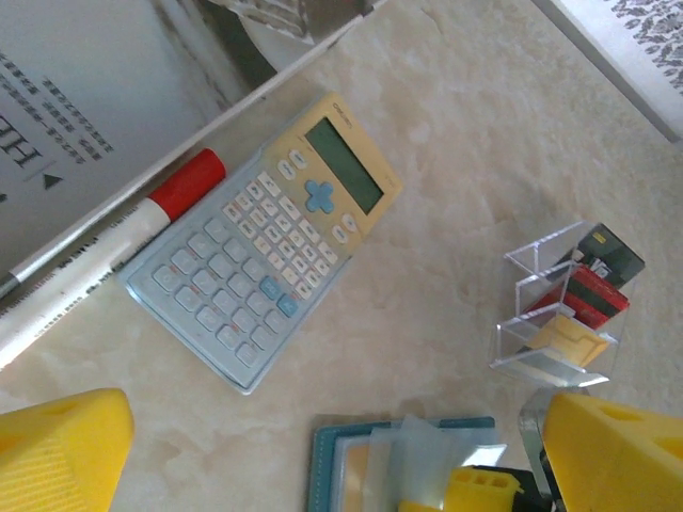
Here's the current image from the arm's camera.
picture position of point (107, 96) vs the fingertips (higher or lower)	higher
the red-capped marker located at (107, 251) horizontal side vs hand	left
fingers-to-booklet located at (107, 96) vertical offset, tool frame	up: 0.059 m
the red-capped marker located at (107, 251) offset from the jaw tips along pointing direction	0.085 m
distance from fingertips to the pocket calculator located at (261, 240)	0.129 m
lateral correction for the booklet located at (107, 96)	left: 0.086 m
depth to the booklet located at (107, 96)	0.155 m
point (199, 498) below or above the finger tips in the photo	below
